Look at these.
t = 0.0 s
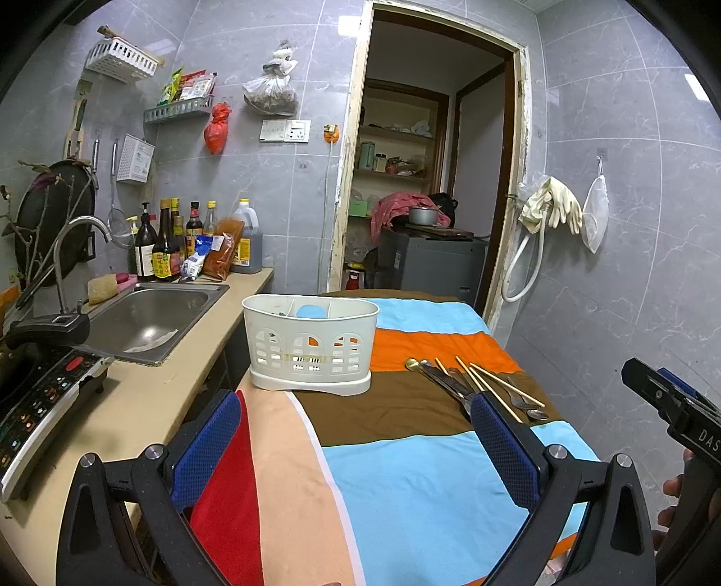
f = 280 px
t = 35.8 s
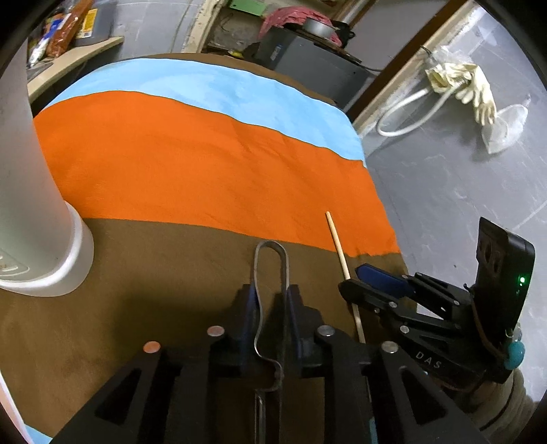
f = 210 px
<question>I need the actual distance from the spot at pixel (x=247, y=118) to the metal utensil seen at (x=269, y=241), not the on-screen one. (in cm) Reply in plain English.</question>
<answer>About 16.4cm, straight-line.</answer>
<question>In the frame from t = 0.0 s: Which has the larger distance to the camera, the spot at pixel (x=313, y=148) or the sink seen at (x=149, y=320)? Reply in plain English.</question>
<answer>The spot at pixel (x=313, y=148) lies farther out.</answer>
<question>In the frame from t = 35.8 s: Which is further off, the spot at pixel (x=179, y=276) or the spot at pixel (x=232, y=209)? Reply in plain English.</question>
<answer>The spot at pixel (x=232, y=209).</answer>
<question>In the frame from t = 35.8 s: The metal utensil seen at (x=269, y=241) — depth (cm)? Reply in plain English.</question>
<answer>Close to 15.8cm.</answer>
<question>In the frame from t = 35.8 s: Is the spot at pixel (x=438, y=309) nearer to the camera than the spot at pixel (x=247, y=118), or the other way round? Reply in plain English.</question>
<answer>The spot at pixel (x=438, y=309) is closer.</answer>
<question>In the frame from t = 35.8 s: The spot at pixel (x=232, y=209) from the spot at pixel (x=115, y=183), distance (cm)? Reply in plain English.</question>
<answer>Roughly 9.4cm in a straight line.</answer>
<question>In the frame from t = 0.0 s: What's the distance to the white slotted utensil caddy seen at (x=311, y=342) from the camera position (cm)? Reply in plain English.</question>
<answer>35.3cm, roughly.</answer>
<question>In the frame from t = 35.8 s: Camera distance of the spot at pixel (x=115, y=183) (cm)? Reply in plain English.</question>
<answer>I'd estimate 11.9cm.</answer>
